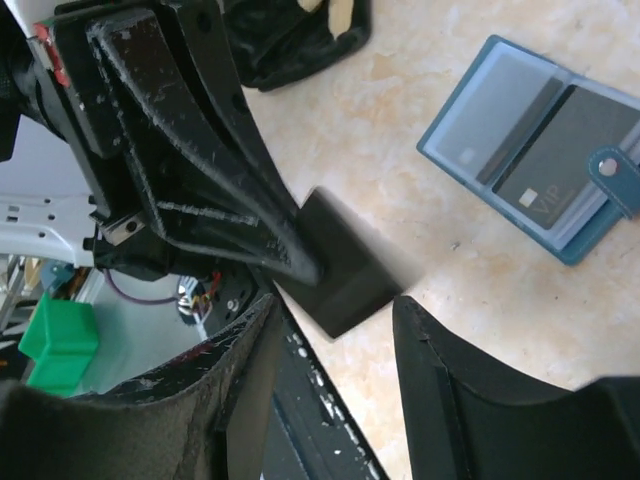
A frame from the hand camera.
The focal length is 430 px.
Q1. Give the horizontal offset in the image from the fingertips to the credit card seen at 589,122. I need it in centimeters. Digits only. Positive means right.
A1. +15.3

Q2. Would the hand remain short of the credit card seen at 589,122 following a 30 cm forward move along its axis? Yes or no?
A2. no

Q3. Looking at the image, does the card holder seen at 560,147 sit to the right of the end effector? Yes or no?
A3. yes

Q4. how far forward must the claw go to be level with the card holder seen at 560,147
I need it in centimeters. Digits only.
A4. 14.5

